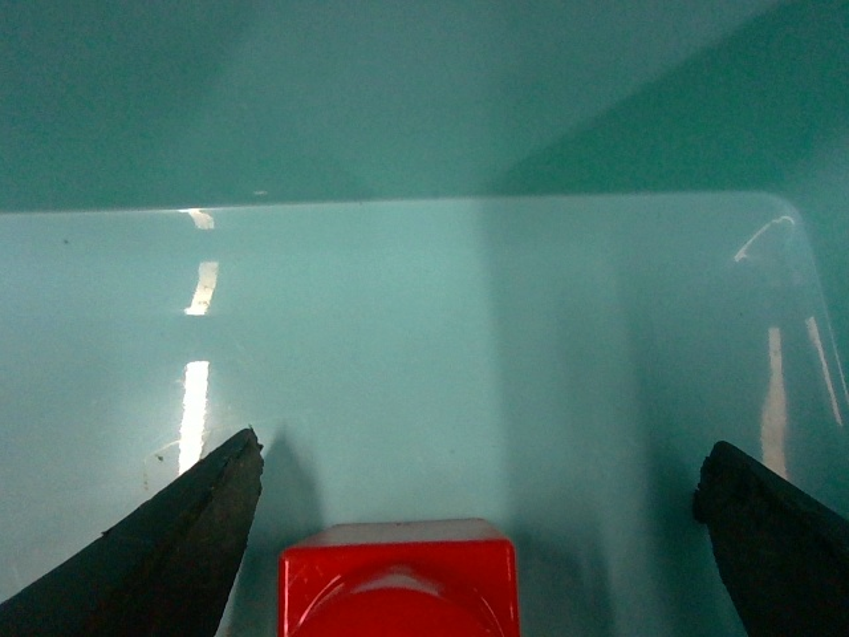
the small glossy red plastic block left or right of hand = Left.
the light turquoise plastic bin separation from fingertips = 2 in.
